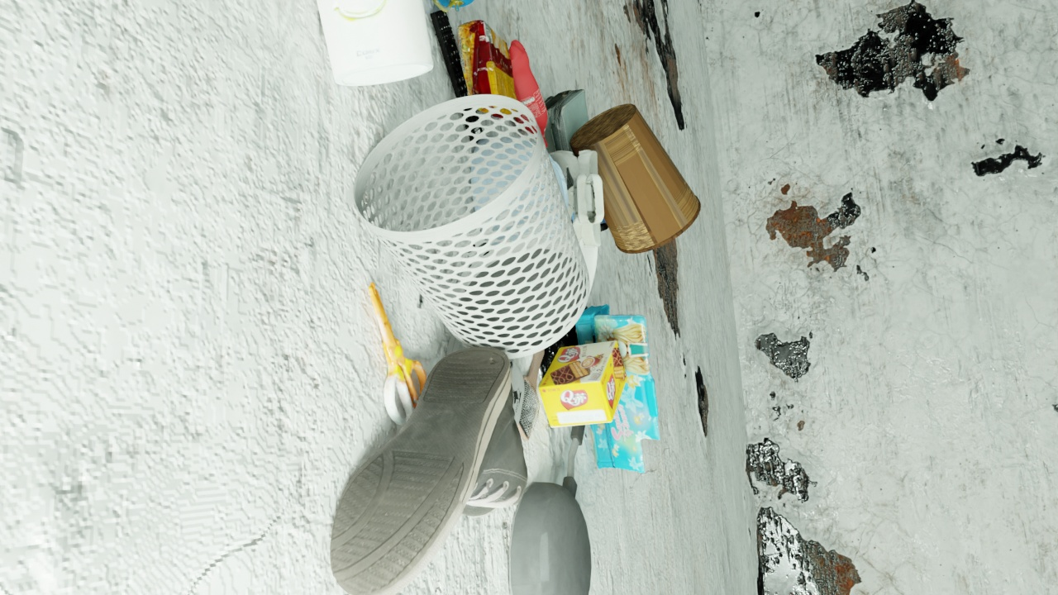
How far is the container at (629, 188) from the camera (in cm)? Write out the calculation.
Edges: (603, 111), (668, 242)
True size ≈ 20.1 cm
Size in the image = sqrt((668 - 603)^2 + (242 - 111)^2) = 146 px
Focal length ≈ 760 px
Depth = focal length * true size / size in the image = 760 * 20.1 / 146 = 104.6 cm
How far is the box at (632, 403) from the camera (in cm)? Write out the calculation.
Edges: (607, 305), (630, 471)
True size ≈ 23.7 cm
Size in the image = sqrt((630 - 607)^2 + (471 - 305)^2) = 168 px
Depth = focal length * true size / size in the image = 760 * 23.7 / 168 = 107.2 cm
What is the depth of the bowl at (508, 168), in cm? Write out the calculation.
Edges: (462, 180), (573, 180)
True size ≈ 12.8 cm
Size in the image = 573 - 462 = 111 px
Depth = focal length * true size / size in the image = 760 * 12.8 / 111 = 87.6 cm
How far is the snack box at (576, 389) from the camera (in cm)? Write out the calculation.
Edges: (539, 384), (624, 384)
True size ≈ 10.9 cm
Size in the image = 624 - 539 = 85 px
Depth = focal length * true size / size in the image = 760 * 10.9 / 85 = 97.5 cm
